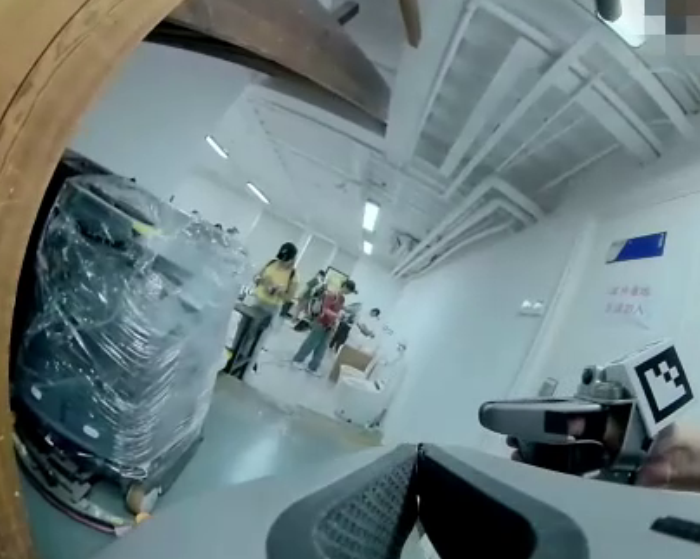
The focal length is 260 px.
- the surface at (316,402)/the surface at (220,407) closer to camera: surface at (220,407)
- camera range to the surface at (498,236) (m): 2.3
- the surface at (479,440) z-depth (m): 1.2
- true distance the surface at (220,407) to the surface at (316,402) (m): 1.5
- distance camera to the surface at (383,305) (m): 4.9
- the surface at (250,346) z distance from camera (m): 2.7
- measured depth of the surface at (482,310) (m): 1.9
